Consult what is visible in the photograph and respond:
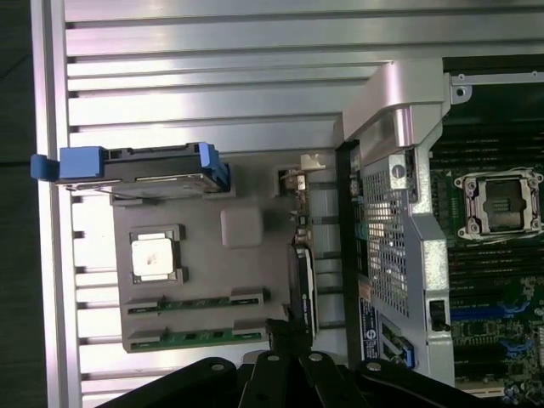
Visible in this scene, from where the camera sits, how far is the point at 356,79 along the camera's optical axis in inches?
15.26

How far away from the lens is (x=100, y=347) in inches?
14.64

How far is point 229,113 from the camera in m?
0.38

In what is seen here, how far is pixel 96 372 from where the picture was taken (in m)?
0.37

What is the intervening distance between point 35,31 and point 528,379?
67.8 centimetres

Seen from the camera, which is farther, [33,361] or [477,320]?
[33,361]

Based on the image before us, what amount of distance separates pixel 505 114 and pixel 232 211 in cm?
28.5

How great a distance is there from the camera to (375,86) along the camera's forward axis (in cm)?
23.7

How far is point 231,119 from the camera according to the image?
1.258 feet

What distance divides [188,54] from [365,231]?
0.920 feet

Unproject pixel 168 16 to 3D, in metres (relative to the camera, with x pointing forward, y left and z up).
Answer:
(0.384, 0.119, 0.222)

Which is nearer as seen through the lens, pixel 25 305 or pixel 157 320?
pixel 157 320

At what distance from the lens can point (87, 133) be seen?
378 mm

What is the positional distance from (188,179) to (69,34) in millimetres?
287

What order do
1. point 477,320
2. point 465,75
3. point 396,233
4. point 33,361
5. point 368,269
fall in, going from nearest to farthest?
1. point 465,75
2. point 396,233
3. point 368,269
4. point 477,320
5. point 33,361

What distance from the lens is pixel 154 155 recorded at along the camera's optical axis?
22.6cm

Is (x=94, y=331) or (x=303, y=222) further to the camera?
(x=94, y=331)

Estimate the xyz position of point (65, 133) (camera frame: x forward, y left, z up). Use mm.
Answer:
(377, 233, 85)

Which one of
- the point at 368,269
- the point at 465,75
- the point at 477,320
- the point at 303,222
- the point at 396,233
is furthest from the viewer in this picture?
the point at 477,320

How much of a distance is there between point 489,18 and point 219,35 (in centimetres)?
32.1

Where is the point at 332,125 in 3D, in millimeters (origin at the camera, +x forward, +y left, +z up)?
(385, -71, 95)

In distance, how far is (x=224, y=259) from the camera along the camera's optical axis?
37.1cm

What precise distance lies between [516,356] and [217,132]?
41.4cm
